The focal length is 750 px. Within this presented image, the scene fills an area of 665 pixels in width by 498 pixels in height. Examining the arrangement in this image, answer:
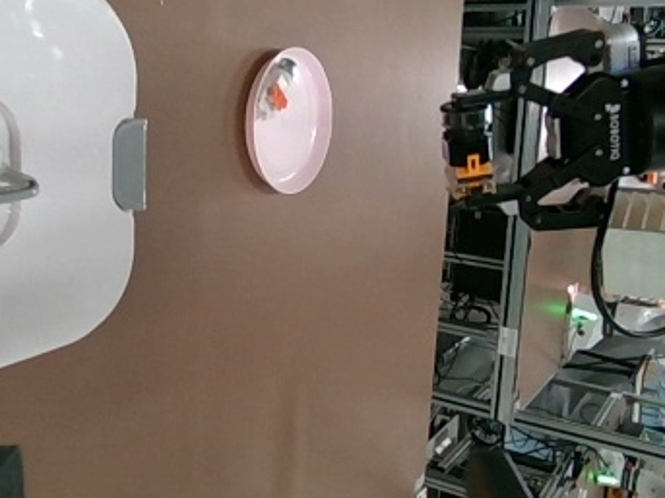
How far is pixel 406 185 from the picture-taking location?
4.293ft

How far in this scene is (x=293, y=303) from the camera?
103.7 cm

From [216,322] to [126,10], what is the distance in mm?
372

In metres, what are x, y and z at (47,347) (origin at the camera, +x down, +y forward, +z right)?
(0.064, 0.478, -0.184)

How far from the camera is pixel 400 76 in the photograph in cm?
123.3

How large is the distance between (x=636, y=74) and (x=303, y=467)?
0.835 m

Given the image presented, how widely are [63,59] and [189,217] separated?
37.3cm

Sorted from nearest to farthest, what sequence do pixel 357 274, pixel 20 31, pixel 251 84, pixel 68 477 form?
pixel 20 31
pixel 68 477
pixel 251 84
pixel 357 274

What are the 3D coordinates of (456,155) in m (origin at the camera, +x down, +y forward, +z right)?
(-0.059, 0.473, 0.077)

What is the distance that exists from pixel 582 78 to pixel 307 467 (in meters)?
0.829

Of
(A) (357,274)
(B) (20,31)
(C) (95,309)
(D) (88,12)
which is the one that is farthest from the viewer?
(A) (357,274)

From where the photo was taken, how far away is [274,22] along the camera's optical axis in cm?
90.0

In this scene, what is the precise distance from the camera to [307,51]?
0.947 m

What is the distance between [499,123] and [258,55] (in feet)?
1.471

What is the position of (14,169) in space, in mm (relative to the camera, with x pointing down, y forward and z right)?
(-47, 433, -188)

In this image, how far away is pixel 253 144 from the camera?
2.891 ft

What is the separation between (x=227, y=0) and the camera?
2.674 ft

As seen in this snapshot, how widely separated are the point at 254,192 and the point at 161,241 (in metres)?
0.173

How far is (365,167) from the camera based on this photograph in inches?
45.88

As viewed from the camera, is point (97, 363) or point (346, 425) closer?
point (97, 363)

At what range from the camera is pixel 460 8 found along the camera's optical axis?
1426mm

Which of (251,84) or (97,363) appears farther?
(251,84)

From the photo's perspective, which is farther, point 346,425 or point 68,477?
point 346,425
